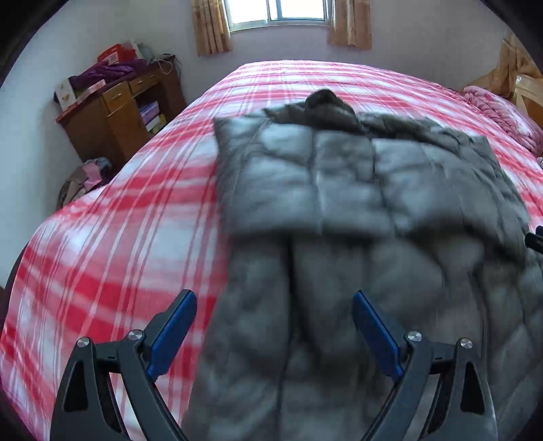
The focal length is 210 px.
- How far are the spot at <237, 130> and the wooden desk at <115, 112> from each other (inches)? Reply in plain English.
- Estimated: 55.5 in.
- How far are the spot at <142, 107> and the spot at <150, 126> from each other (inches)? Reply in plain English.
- Estimated: 8.4 in.
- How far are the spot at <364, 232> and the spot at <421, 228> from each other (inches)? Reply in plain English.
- Estimated: 1.8 in.
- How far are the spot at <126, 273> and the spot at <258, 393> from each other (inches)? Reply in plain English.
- Estimated: 6.5 in.
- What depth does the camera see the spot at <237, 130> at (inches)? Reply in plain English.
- That's 8.7 in.
